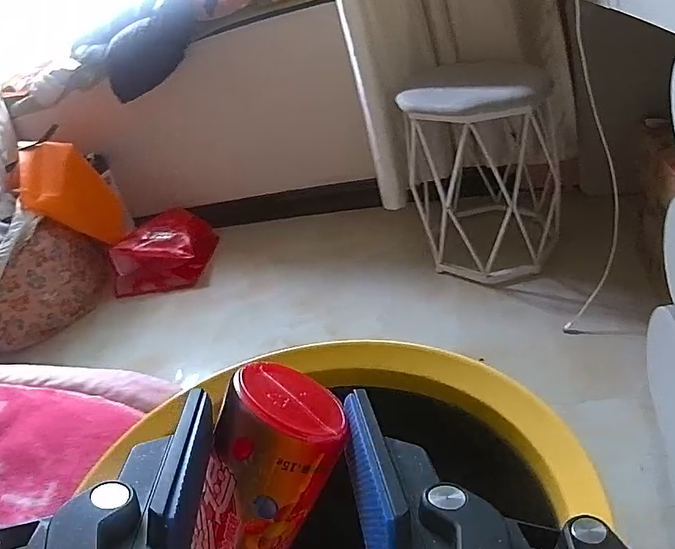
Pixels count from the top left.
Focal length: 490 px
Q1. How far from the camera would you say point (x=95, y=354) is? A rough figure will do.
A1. 49 inches

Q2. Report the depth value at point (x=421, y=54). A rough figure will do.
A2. 43 inches

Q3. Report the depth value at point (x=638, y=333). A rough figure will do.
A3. 33 inches

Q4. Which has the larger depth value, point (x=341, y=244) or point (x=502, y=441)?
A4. point (x=341, y=244)

